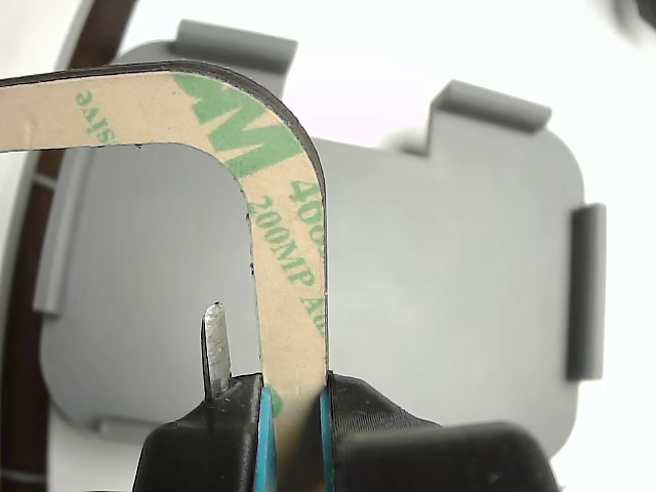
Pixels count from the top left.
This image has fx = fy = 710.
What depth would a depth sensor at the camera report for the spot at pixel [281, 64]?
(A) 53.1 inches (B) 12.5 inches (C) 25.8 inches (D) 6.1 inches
(B)
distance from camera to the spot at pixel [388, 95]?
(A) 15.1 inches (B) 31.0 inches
(A)
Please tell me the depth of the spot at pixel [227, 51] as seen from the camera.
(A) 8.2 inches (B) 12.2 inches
(B)
